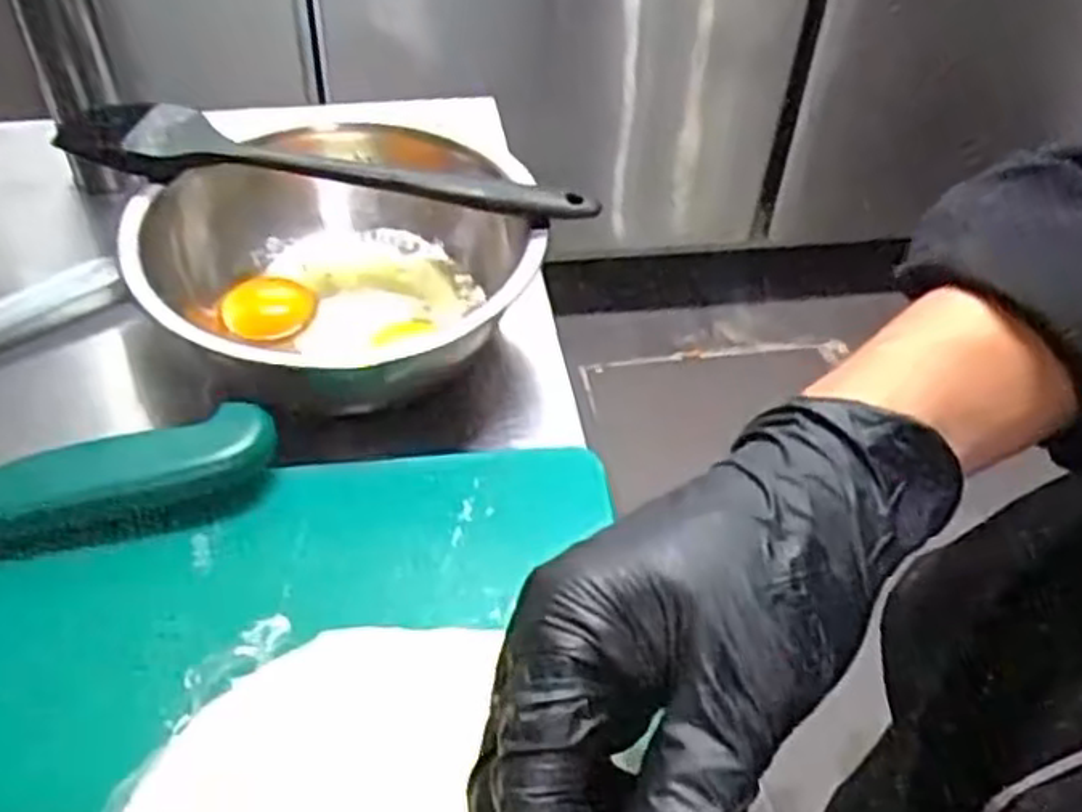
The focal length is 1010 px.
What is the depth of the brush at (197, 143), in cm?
45.0
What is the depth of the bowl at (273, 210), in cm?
45.7
